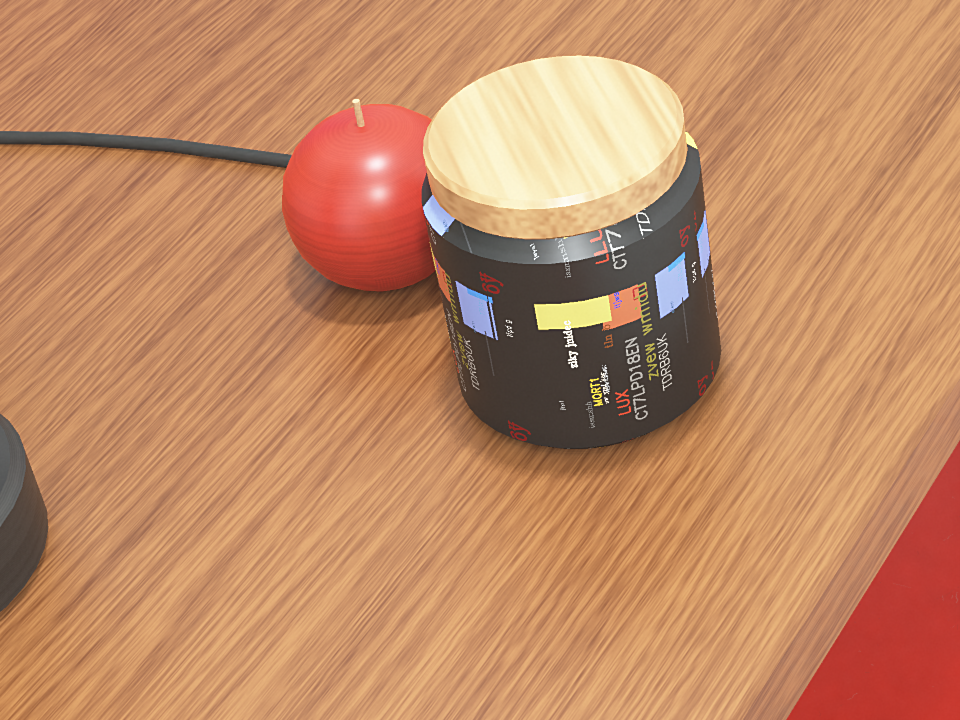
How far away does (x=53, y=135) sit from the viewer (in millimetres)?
947

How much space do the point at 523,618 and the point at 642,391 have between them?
8.6 centimetres

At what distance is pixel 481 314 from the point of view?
73.1 centimetres

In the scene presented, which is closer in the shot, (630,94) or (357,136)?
(630,94)

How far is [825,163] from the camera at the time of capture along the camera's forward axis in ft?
2.826

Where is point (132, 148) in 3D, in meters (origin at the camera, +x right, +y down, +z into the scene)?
(-0.139, -0.085, 0.937)

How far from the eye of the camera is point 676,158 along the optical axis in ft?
2.340

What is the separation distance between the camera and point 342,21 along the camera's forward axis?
3.252ft

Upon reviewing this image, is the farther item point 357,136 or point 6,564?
point 357,136

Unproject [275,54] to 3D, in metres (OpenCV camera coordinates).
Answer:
(-0.086, -0.128, 0.979)

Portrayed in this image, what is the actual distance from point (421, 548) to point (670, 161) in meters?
0.145

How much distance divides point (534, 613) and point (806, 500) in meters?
0.093

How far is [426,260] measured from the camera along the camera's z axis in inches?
32.14

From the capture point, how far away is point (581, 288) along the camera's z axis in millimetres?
711

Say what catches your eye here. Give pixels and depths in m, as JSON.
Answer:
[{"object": "jar", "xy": [572, 251], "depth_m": 0.705}]

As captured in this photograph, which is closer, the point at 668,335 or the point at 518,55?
the point at 668,335

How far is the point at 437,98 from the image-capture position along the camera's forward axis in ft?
3.066

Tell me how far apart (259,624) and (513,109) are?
180 mm
